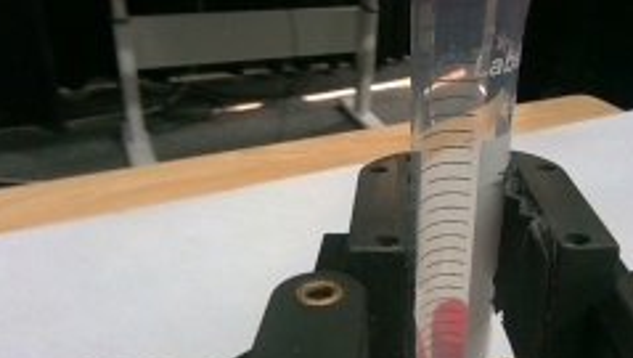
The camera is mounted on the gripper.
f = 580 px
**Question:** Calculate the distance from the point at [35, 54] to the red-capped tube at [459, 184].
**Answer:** 1662 mm

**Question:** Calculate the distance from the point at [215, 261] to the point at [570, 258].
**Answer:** 338 mm

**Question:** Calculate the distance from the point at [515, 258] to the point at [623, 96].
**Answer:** 1429 mm

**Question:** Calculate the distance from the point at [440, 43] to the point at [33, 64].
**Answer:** 1685 mm

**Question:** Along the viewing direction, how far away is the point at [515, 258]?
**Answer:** 79 mm

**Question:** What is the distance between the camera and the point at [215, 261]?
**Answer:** 385 mm

